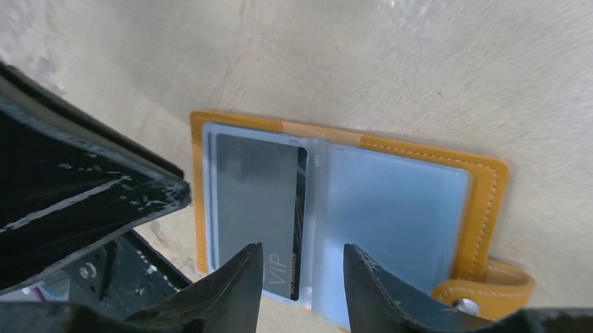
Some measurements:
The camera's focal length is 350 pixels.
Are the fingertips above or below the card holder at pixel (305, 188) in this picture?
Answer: below
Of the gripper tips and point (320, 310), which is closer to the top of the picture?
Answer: the gripper tips
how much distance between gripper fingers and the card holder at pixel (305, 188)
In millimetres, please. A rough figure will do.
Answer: approx. 36 mm
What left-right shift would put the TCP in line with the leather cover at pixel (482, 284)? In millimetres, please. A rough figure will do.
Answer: 66 mm to the right
